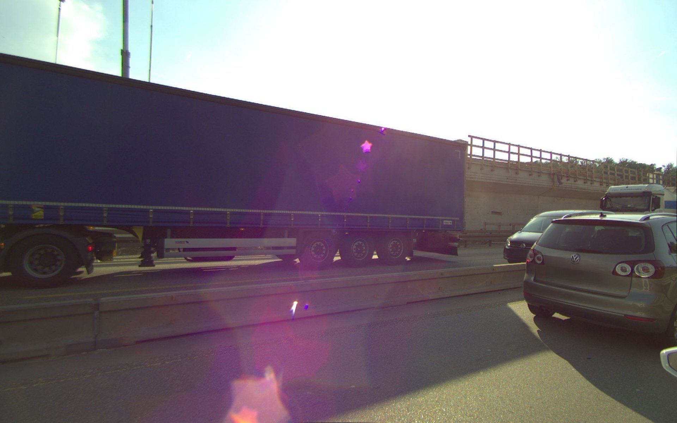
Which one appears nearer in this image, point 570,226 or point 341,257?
point 570,226

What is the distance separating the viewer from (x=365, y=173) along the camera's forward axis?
9995mm

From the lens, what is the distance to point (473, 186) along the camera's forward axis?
947 inches

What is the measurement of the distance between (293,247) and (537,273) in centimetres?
595

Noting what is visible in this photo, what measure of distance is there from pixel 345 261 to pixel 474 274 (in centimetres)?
454

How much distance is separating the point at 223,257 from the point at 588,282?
720 cm

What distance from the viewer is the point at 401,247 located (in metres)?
10.9

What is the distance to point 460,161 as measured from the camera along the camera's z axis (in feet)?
39.4

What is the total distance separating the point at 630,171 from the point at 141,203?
139 ft

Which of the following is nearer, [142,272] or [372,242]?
[142,272]

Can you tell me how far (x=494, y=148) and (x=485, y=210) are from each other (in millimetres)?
4302

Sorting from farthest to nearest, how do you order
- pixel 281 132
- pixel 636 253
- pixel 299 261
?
pixel 299 261, pixel 281 132, pixel 636 253

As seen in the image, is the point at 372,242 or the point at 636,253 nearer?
the point at 636,253

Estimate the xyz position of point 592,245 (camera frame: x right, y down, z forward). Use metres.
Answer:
(2.84, 0.34, 3.93)

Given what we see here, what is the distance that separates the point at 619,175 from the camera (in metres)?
32.9

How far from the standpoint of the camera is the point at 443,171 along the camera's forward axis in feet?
37.9

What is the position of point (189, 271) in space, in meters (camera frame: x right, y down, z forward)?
(-3.57, 1.29, 8.19)

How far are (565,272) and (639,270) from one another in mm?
665

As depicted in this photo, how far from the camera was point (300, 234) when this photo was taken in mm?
9114

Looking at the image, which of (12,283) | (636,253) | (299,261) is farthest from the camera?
(299,261)

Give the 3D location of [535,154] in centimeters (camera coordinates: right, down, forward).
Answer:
(1457, -430, 2607)

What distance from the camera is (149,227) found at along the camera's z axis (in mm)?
7489

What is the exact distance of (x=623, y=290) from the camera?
11.9 feet
